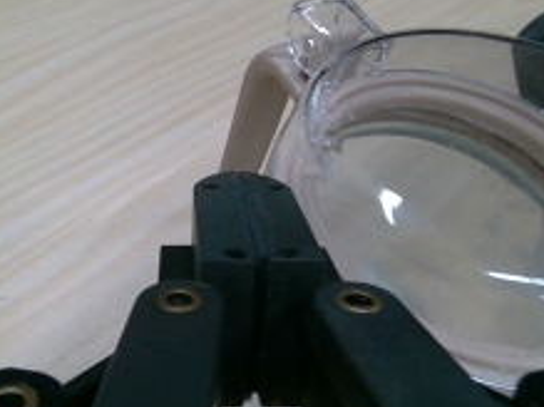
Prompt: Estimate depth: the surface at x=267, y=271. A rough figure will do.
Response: 82mm

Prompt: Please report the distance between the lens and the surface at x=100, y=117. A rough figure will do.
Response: 234mm

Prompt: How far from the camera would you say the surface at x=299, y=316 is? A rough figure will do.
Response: 83mm

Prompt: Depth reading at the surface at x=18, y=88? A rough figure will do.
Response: 235mm

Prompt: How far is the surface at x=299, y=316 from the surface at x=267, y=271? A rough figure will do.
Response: 9mm

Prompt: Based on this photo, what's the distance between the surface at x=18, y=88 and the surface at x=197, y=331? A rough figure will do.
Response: 210mm

